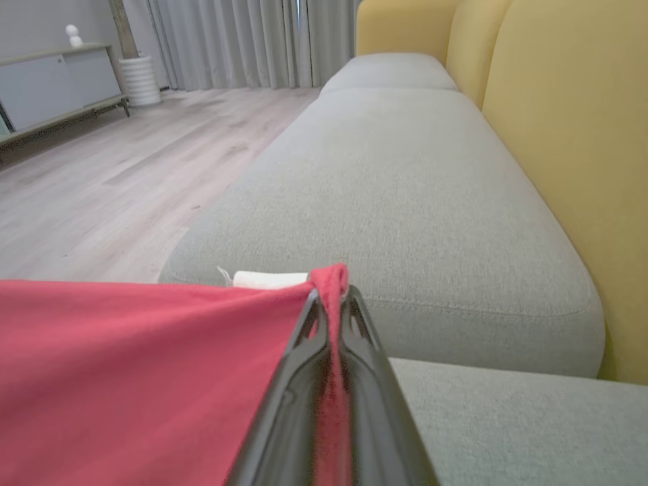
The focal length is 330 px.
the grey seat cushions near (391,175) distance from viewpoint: 54 cm.
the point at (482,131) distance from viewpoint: 77 cm.
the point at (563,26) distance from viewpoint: 61 cm.
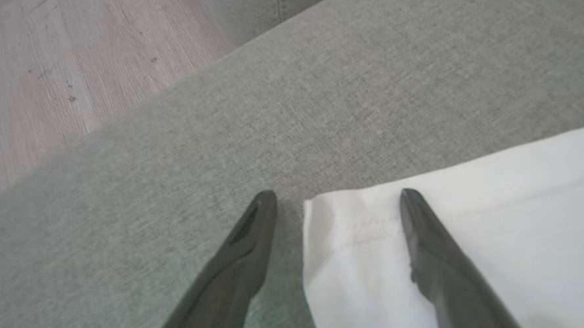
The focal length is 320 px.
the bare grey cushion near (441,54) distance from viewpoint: 11 cm.
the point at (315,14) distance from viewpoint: 13 cm.
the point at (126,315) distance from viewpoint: 10 cm.
